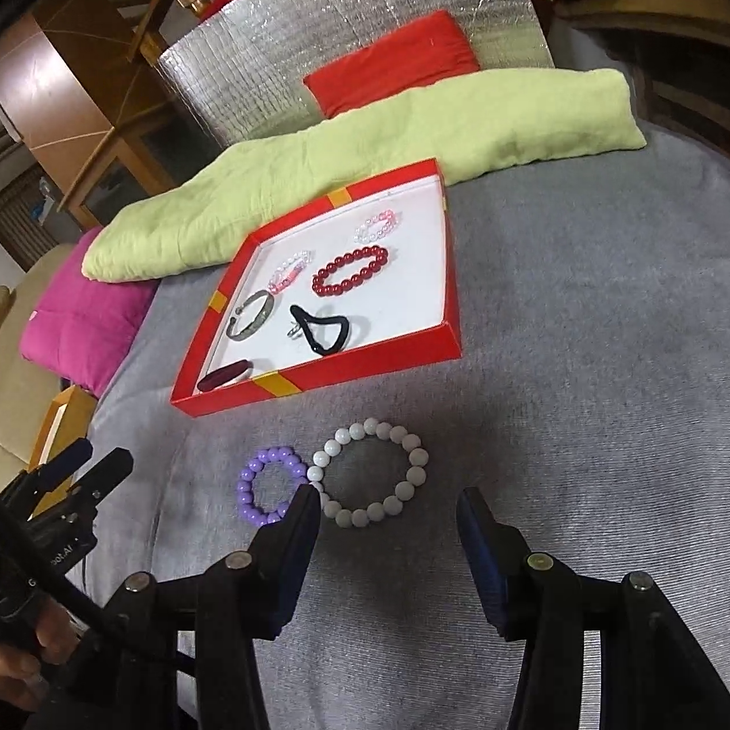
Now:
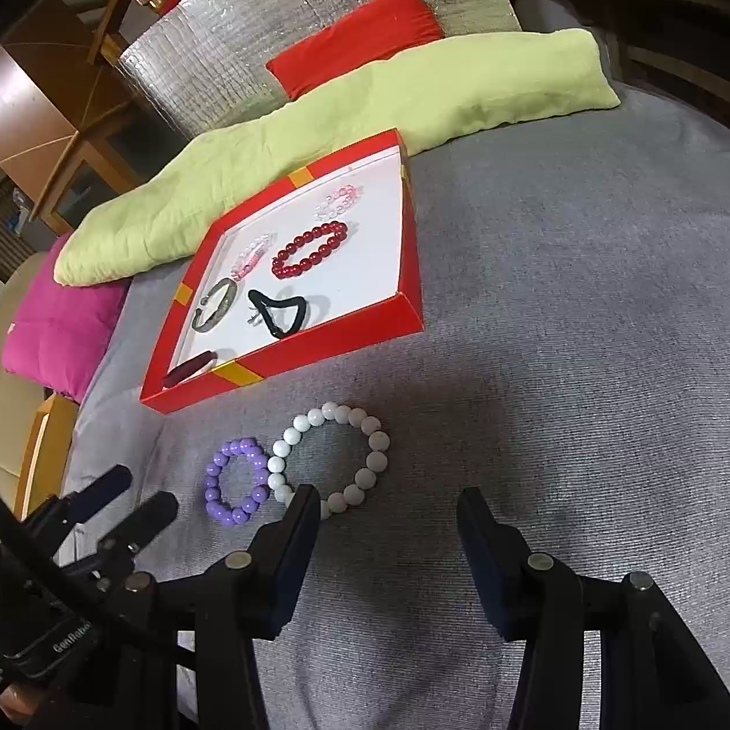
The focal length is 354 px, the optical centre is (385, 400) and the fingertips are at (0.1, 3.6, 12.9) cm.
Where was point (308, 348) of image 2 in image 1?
[351, 366]
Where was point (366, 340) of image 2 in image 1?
[408, 363]
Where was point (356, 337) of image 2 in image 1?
[398, 359]
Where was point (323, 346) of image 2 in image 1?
[366, 365]
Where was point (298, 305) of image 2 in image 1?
[340, 324]
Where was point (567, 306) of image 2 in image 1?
[592, 343]
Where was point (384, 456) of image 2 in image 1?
[423, 471]
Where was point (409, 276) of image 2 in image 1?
[452, 307]
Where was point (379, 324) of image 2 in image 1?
[420, 349]
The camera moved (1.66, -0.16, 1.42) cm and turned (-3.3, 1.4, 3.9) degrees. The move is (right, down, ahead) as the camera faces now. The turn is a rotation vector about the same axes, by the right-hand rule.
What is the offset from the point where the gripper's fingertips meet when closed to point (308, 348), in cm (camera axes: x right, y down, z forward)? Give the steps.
In image 1: (351, 366)
Lens distortion: small
Corrected for the turn = (351, 366) rotated by (3.3, -1.4, -3.9) degrees = (339, 348)
Disparity in x = 339 − 308 = 31 px
Pixels from centre = 339 − 385 = -46 px
Depth = (focal length × move right − pixels from centre × move ahead) ÷ disparity = (354 × 1.66 − (-46) × 1.42) ÷ 31 = (587.64 − (-65.32)) ÷ 31 = 652.96 ÷ 31 = 21.1 cm
Right of the camera = (x − centre x) × depth ÷ focal length = (308 − 385) × 21.1 ÷ 354 = -4.6 cm
Down from the camera = (y − centre y) × depth ÷ focal length = (348 − 400) × 21.1 ÷ 354 = -3.1 cm
From the fingertips = (right, down, depth) − fingertips = (-4.6, -3.1, 21.1) − (0.1, 3.6, 12.9) = (-4.7, -6.7, 8.2) cm
Between the fingers? no
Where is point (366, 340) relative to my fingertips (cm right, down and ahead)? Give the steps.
In image 1: (408, 363)
Lens distortion: small
Corrected for the turn = (408, 363) rotated by (3.3, -1.4, -3.9) degrees = (396, 341)
Disparity in x = 396 − 366 = 30 px
Pixels from centre = 396 − 385 = 11 px
Depth = (focal length × move right − pixels from centre × move ahead) ÷ disparity = (354 × 1.66 − 11 × 1.42) ÷ 30 = (587.64 − 15.62) ÷ 30 = 572.02 ÷ 30 = 19.1 cm
Right of the camera = (x − centre x) × depth ÷ focal length = (366 − 385) × 19.1 ÷ 354 = -1.0 cm
Down from the camera = (y − centre y) × depth ÷ focal length = (340 − 400) × 19.1 ÷ 354 = -3.2 cm
From the fingertips = (right, down, depth) − fingertips = (-1.0, -3.2, 19.1) − (0.1, 3.6, 12.9) = (-1.1, -6.8, 6.2) cm
Between the fingers? no
